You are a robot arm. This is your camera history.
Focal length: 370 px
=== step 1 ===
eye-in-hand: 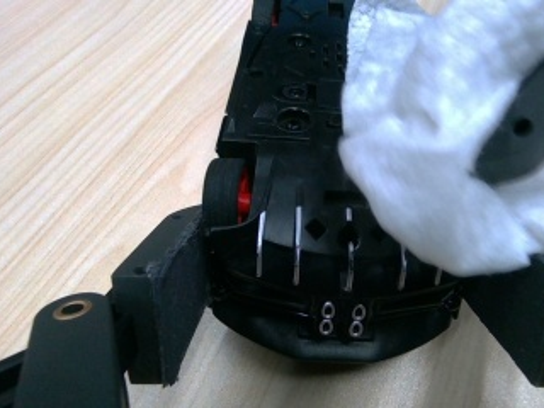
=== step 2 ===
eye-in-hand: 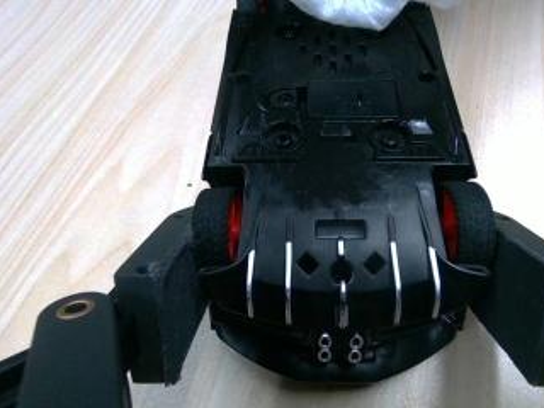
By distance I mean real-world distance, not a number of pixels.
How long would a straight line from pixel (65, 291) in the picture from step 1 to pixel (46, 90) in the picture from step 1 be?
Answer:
About 0.117 m.
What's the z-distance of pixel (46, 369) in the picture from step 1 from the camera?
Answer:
About 0.053 m.
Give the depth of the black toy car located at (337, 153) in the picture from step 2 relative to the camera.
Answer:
About 0.083 m.
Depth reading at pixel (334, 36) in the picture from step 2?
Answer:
About 0.105 m.
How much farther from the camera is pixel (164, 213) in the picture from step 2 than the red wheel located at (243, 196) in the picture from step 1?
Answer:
0.050 m.
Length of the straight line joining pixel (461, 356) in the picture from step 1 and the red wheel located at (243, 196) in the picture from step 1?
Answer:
About 0.073 m.
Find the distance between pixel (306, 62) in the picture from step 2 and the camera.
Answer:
About 0.100 m.
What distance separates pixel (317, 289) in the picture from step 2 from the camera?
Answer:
About 0.069 m.
